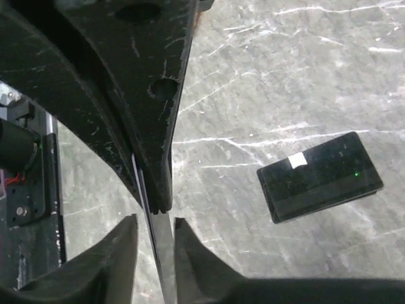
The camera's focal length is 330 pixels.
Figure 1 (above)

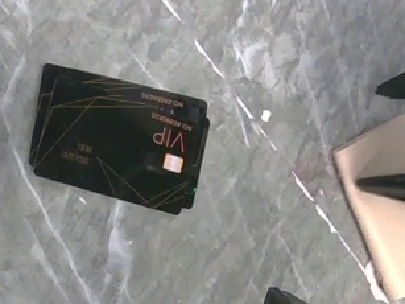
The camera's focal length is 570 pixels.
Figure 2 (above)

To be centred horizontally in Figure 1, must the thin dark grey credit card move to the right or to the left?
left
